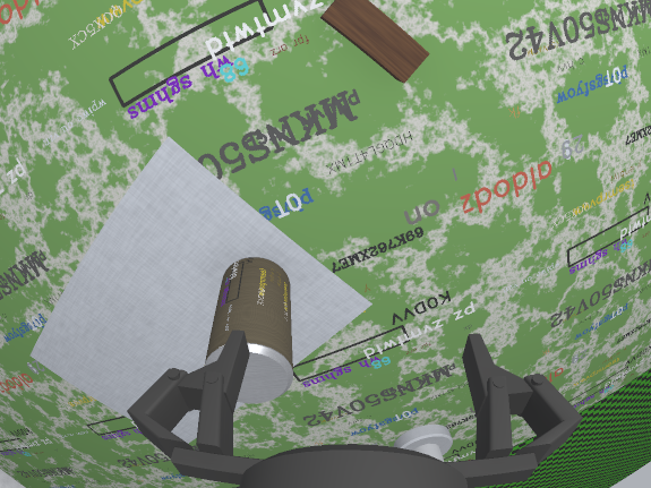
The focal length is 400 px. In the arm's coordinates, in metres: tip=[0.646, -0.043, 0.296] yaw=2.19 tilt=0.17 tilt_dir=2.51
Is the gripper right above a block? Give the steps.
Block: at (375, 34)
Spot straight below the gripper: (318, 172)
Gap right in the picture ≈ 0.041 m
Gap up in the picture ≈ 0.114 m
Picture right, in the arm's axes = (cos(yaw), sin(yaw)) = (cos(2.19), sin(2.19)) = (-0.580, 0.814)
Picture up, in the arm's axes = (-sin(yaw), cos(yaw)) = (-0.814, -0.580)
Move = gap right * picture right + gap up * picture up = 0.041 * (-0.580, 0.814) + 0.114 * (-0.814, -0.580) = (-0.117, -0.033) m
New position = tip + move = (0.646, -0.043) + (-0.117, -0.033) = (0.529, -0.076) m
Length of the move = sqrt((-0.117)^2 + (-0.033)^2) = 0.122 m
Lined up (within 0.02 m)? 0.122 >= 0.02, so no
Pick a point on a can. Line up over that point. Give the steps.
Can: at (263, 323)
Spot straight below the gripper: (318, 172)
Gap right in the picture ≈ -0.050 m
Gap up in the picture ≈ -0.079 m
Picture right, in the arm's axes = (cos(yaw), sin(yaw)) = (cos(2.19), sin(2.19)) = (-0.580, 0.814)
Picture up, in the arm's axes = (-sin(yaw), cos(yaw)) = (-0.814, -0.580)
Move = gap right * picture right + gap up * picture up = -0.050 * (-0.580, 0.814) + (-0.079) * (-0.814, -0.580) = (0.093, 0.005) m
New position = tip + move = (0.646, -0.043) + (0.093, 0.005) = (0.739, -0.038) m
Length of the move = sqrt(0.093^2 + 0.005^2) = 0.093 m
Lined up before moving (within 0.02 m)? 0.093 >= 0.02, so no
